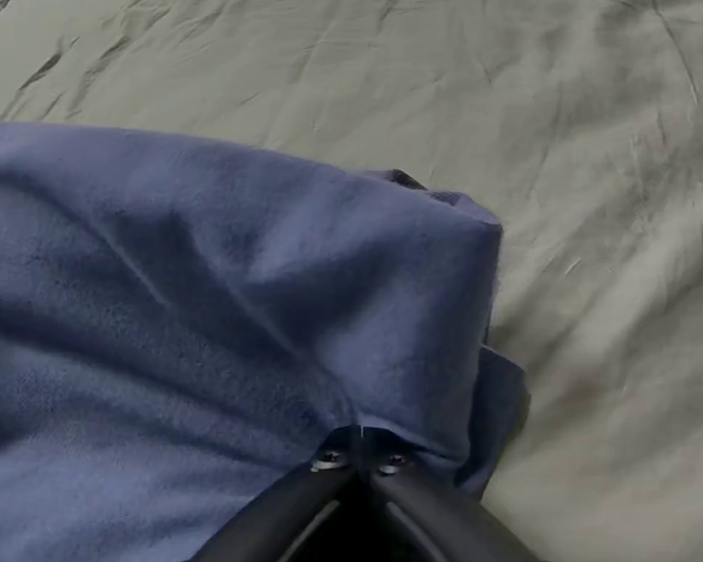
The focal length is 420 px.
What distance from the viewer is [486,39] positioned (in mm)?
177

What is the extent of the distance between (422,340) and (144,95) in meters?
0.219

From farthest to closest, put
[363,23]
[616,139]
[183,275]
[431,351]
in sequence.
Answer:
[363,23] → [616,139] → [183,275] → [431,351]

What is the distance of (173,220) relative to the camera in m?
0.103

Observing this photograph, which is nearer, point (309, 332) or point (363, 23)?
point (309, 332)

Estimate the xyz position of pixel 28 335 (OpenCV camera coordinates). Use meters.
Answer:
(-0.118, 0.021, 0.122)

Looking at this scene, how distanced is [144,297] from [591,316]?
13.7 centimetres

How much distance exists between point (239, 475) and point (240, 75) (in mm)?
188

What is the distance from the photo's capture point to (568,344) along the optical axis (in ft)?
0.361

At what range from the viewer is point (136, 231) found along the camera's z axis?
0.349ft

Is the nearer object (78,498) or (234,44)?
(78,498)

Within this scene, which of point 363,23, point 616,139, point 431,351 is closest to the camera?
point 431,351

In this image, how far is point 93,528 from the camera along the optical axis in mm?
99

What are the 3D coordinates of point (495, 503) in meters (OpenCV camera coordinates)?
(0.037, 0.059, 0.096)

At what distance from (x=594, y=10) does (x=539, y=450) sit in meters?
0.234

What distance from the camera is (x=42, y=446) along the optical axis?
11.8cm

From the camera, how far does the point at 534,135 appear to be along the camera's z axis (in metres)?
0.145

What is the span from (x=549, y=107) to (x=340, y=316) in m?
0.128

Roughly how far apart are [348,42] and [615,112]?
0.135m

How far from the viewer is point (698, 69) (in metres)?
0.147

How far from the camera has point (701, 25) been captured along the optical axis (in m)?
0.162

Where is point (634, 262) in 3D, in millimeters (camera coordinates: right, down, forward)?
(93, -5, 116)

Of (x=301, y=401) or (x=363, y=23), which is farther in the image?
(x=363, y=23)
